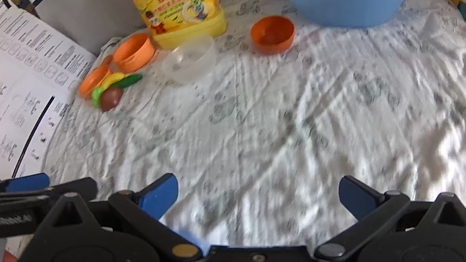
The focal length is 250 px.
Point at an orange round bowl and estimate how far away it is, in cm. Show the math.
Pixel: (273, 33)
Endpoints: (250, 34), (294, 34)
Size in the image = 294 − 250 = 44 px
Actual size ≈ 6.6 cm
Depth = focal length × actual size ÷ size in the image = 250 × 6.6 ÷ 44 = 37.5 cm
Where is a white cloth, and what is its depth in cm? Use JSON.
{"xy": [405, 105], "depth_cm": 25.7}
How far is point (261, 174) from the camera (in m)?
0.261
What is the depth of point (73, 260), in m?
0.041
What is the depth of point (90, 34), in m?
0.604
